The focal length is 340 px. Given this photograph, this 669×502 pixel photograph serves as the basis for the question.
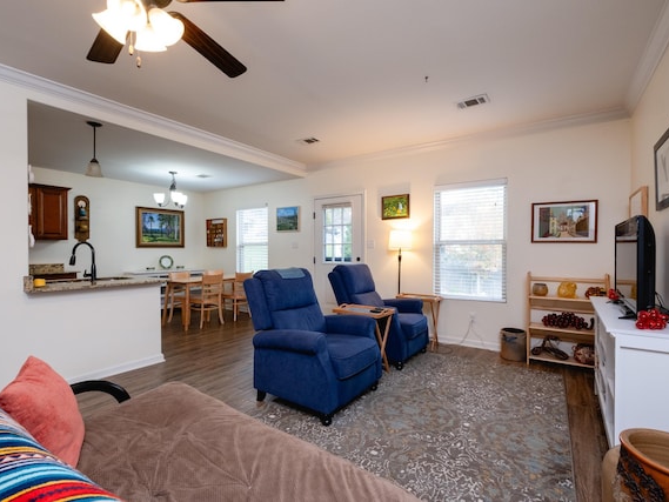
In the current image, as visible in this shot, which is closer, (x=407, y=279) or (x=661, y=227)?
(x=661, y=227)

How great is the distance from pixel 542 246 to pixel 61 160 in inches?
248

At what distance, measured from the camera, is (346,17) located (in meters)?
2.04

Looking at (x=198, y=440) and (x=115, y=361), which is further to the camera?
(x=115, y=361)

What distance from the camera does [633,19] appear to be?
2006 millimetres

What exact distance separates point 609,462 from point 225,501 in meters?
1.31

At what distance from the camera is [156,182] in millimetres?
6343

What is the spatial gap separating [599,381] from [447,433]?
128 cm

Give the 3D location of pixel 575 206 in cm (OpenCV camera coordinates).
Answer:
(255, -47, 348)

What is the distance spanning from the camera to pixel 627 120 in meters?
3.23

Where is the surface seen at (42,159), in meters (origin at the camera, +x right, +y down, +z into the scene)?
(-3.96, -1.25, 4.74)

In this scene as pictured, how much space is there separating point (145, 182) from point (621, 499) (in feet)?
23.6

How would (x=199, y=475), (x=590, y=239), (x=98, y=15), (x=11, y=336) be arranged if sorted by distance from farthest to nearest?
(x=590, y=239), (x=11, y=336), (x=98, y=15), (x=199, y=475)

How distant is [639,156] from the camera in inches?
114

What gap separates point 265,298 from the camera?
275 centimetres

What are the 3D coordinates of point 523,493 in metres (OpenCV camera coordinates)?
(0.95, 1.21, 1.65)

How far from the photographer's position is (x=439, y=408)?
2.53 metres

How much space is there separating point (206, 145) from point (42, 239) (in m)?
3.19

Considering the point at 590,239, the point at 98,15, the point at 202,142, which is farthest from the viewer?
the point at 202,142

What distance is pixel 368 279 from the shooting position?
13.1 ft

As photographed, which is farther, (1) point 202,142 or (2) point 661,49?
(1) point 202,142

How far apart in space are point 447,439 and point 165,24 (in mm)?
2706

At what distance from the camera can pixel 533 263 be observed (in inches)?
147
